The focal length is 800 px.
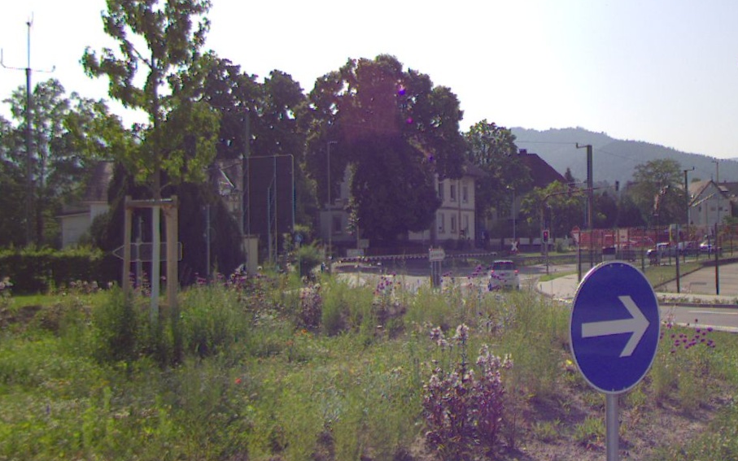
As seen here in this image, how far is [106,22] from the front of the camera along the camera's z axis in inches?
452

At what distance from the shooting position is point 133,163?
39.0 feet

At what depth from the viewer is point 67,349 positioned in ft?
34.3

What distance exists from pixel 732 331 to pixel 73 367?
954 cm

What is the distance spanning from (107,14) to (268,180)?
1283 inches

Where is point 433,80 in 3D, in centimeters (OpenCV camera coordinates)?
(600, -1321, 7298)

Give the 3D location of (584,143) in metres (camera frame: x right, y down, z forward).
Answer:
(20.02, -7.77, 72.32)

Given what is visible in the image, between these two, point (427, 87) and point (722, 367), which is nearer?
point (722, 367)

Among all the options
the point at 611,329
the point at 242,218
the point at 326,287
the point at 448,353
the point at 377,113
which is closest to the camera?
the point at 611,329

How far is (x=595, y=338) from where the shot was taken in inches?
143

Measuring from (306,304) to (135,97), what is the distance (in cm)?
456

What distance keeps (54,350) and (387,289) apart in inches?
217

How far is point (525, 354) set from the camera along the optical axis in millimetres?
6799

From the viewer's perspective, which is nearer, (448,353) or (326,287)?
(448,353)

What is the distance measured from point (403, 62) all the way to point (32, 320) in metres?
64.2

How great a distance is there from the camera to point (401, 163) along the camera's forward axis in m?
73.7

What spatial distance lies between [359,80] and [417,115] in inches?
259

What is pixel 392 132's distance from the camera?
74.3m

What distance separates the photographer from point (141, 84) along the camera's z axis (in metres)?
11.3

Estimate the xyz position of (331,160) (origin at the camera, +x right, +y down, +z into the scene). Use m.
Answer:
(-3.21, -6.09, 73.59)

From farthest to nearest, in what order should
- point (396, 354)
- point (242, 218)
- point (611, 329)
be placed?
1. point (242, 218)
2. point (396, 354)
3. point (611, 329)

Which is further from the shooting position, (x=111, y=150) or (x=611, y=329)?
(x=111, y=150)

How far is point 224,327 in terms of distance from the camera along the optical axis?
1114 centimetres
